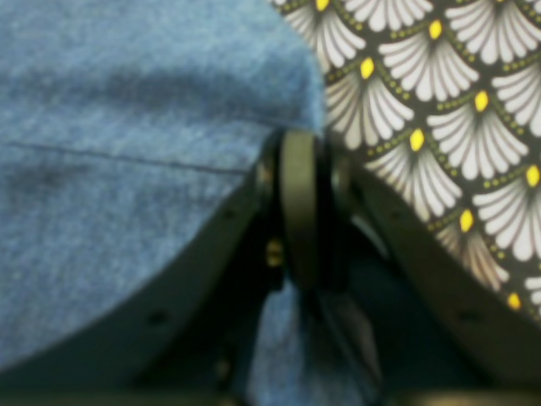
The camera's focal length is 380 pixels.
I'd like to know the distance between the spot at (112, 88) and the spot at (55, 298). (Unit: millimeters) 67 mm
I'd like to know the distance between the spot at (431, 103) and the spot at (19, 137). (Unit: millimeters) 132 mm
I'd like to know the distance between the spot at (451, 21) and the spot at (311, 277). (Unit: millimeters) 94 mm
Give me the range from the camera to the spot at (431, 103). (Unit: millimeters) 114 mm
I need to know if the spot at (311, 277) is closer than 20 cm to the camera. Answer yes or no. Yes
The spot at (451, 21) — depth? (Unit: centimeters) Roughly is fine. 12 cm
